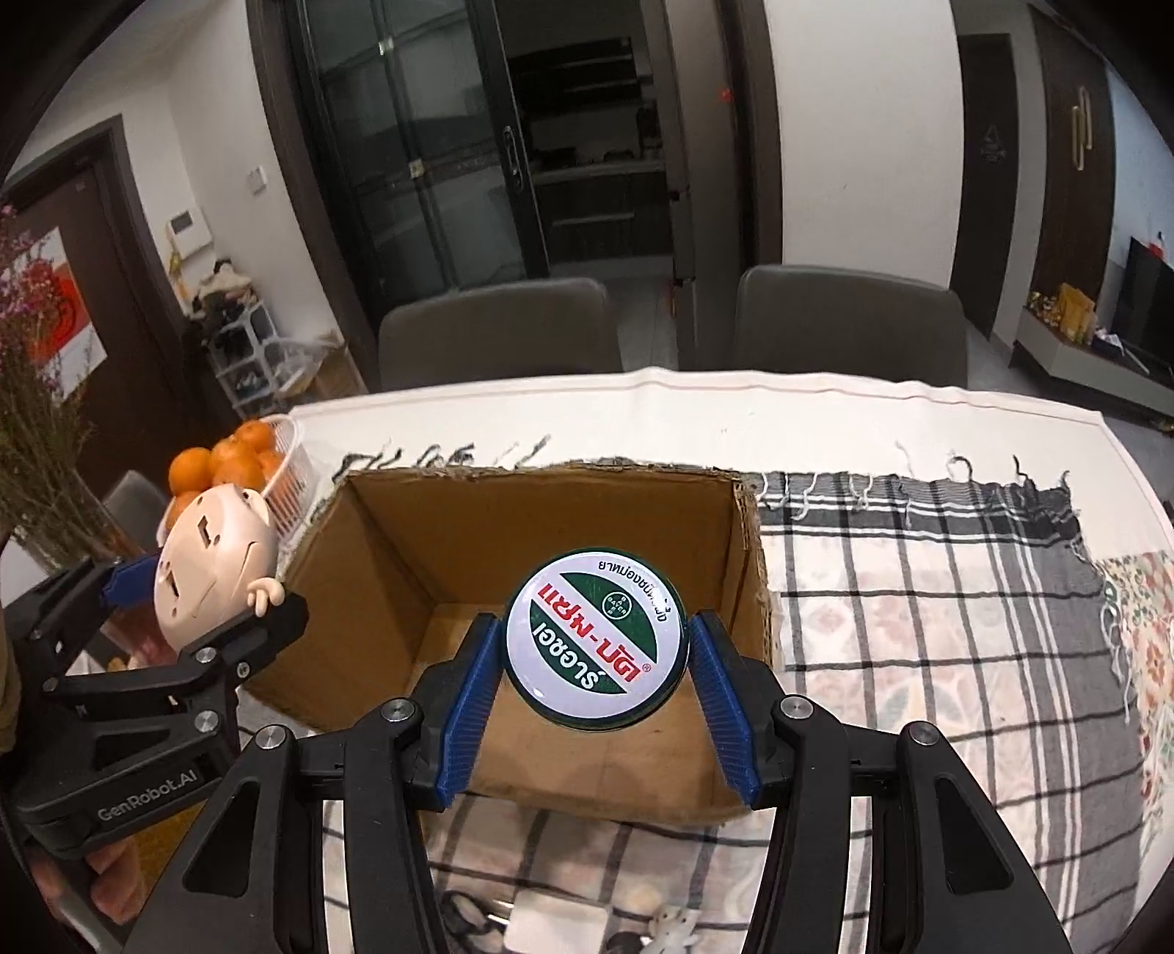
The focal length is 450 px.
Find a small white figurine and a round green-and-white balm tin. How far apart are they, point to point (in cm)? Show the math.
Small white figurine: pixel (218, 561), depth ≈ 10.8 cm
Round green-and-white balm tin: pixel (596, 647), depth ≈ 10.6 cm
Difference across the image ≈ 12.3 cm
Depth difference = 10.8 - 10.6 = 0.2 cm
Total distance = √(difference across the image² + depth difference²) = √(12.3² + 0.2²) = 12.3 cm
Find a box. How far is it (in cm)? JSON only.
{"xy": [405, 555], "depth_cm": 29.8}
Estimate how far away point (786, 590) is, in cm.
31.7
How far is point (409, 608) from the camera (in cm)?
31.2
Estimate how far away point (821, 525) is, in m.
0.35
